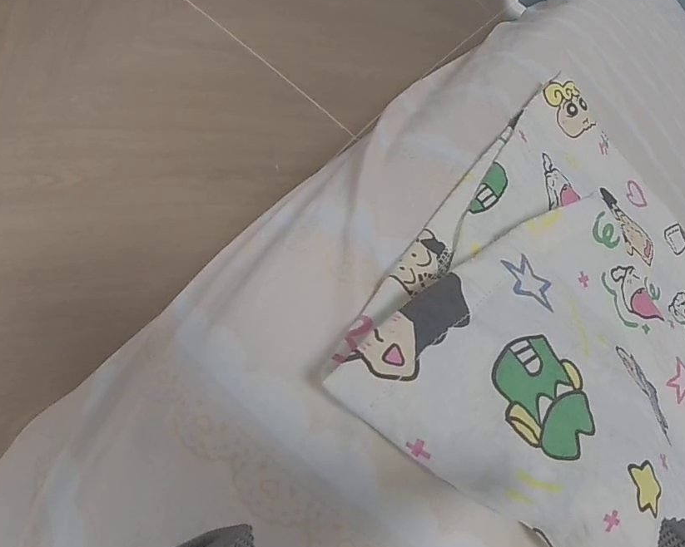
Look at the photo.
1. How far is pixel (72,282) from me, looking through this camera? Round it.
around 51cm
2. Let me know the depth of pixel (313,244). Round it.
around 18cm
3. What is the distance between the camera and pixel (556,25)? Round it.
around 37cm
4. What's the length of the vector from pixel (592,376) to pixel (556,25)? Round it.
around 38cm
5. For this image, determine the depth of pixel (165,93). Round it.
around 65cm
6. farther from camera: pixel (592,376) or pixel (627,532)?
pixel (592,376)
7. Please estimate how far pixel (72,282) lies from pixel (165,93). Round it.
around 32cm
8. I'd like the distance from the camera to pixel (591,249). Round it.
around 20cm
